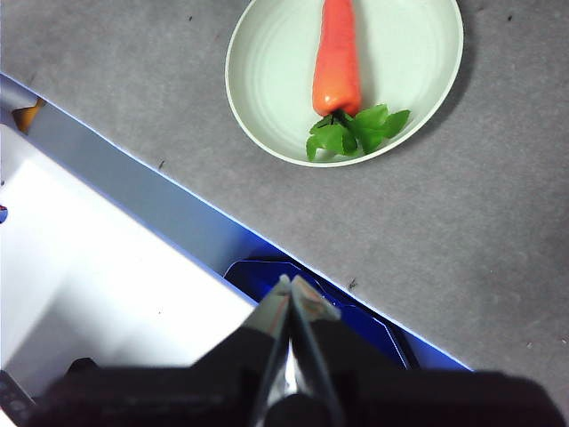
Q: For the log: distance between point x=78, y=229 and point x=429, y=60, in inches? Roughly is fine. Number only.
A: 15
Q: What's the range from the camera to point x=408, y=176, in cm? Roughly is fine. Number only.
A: 32
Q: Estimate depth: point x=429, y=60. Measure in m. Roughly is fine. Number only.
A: 0.33
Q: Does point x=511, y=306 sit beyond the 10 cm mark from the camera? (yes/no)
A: Yes.
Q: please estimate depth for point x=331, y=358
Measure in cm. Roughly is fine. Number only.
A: 8
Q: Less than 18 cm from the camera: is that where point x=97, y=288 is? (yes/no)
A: No.
